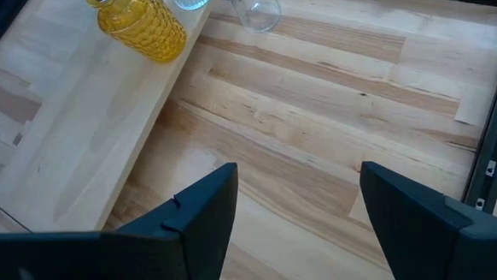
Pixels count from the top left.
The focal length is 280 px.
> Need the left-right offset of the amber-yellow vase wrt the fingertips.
15.9 centimeters left
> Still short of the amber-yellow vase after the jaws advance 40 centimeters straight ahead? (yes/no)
No
